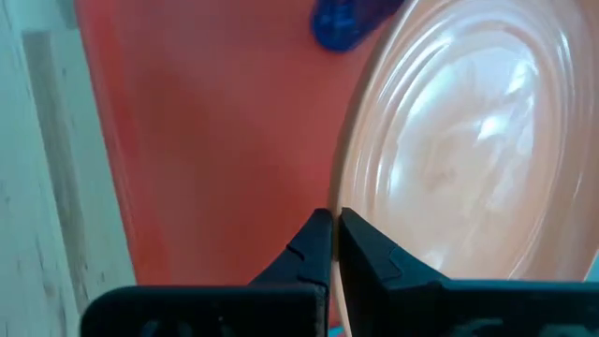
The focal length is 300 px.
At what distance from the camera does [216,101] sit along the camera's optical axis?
0.301m

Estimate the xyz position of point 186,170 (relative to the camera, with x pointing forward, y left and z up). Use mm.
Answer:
(283, 110, -1)

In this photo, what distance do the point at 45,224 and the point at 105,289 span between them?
0.237ft

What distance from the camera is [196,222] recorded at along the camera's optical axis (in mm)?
278

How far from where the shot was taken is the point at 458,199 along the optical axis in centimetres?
14.9

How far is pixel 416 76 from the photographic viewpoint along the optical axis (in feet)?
0.409

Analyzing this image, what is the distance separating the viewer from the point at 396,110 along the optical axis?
0.408 feet

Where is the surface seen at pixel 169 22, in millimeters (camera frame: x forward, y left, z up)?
(299, 134, 146)

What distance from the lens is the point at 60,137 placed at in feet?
0.846

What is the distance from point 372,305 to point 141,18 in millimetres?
336

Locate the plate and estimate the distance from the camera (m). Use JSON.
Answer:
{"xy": [459, 151], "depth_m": 0.144}

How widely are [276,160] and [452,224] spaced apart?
7.56 inches

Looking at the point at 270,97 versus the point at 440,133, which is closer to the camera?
the point at 440,133

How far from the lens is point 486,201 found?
0.516 ft

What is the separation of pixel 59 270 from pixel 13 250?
0.036 metres

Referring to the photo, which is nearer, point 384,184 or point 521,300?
point 521,300

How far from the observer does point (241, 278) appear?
0.282 meters

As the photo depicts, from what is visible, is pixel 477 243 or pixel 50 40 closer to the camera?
pixel 477 243
